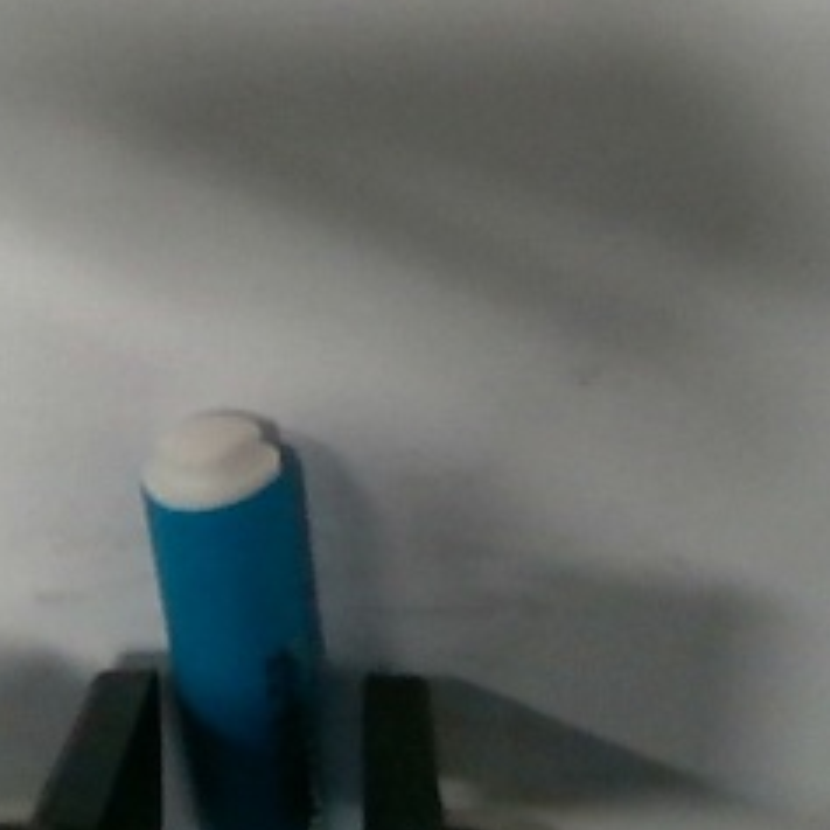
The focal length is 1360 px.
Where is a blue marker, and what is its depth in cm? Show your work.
Pixel: (222, 488)
Endpoints: (189, 768), (318, 750)
Size in the image = √((318 - 189)² + (768 - 750)²) = 130 px
Physical size ≈ 1.5 cm
Depth = focal length · physical size / size in the image = 1360 · 1.5 / 130 = 15.7 cm
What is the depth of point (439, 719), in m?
0.162
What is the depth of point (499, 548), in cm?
15.6
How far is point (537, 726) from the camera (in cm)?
16.1
